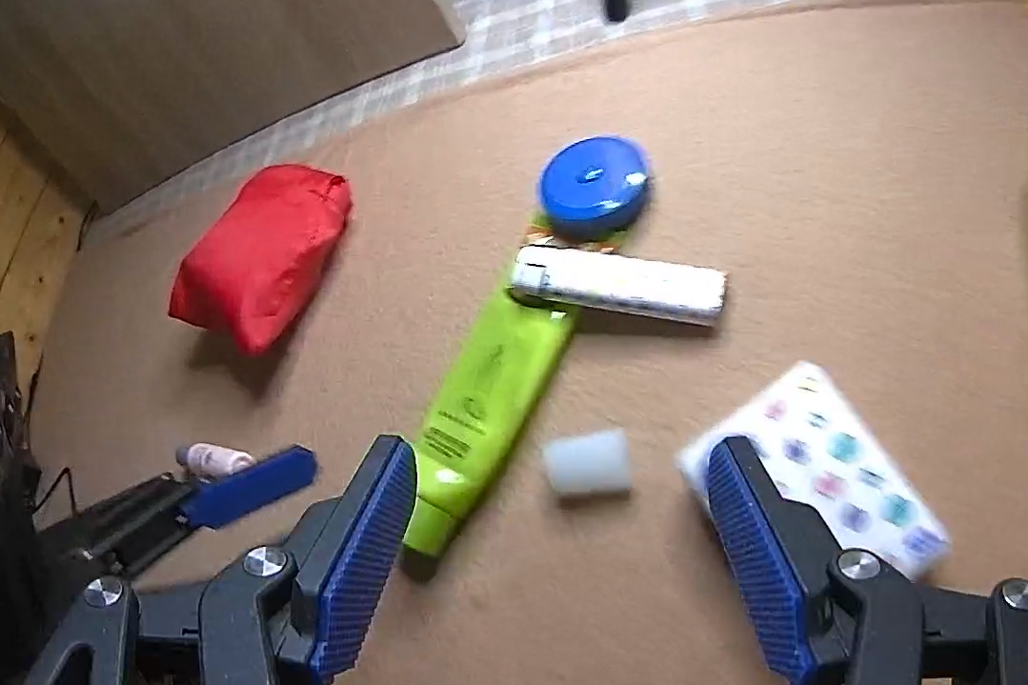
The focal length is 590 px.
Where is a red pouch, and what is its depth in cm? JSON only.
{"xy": [257, 268], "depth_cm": 28.9}
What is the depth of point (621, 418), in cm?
21.6
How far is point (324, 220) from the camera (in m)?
0.31
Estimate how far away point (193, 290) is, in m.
0.30
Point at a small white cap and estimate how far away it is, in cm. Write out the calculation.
Position in the image: (591, 461)
Edges: (582, 435), (590, 495)
Apparent size = √((590 − 582)² + (495 − 435)²) = 61 px
Real size ≈ 2.2 cm
Distance = focal length × real size / apparent size = 590 × 2.2 / 61 = 21.3 cm
